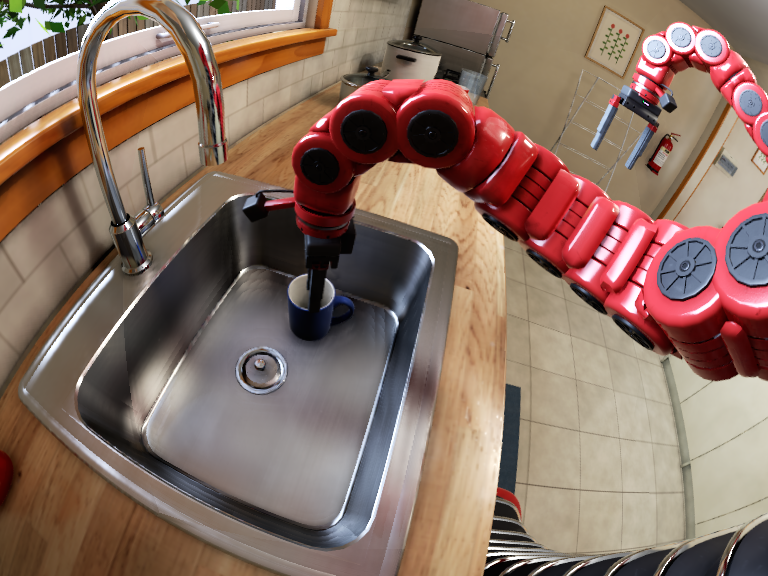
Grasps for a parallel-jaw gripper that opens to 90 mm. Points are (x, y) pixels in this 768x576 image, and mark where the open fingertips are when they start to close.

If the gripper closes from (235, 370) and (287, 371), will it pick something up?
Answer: Yes

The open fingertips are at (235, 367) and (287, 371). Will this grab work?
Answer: Yes

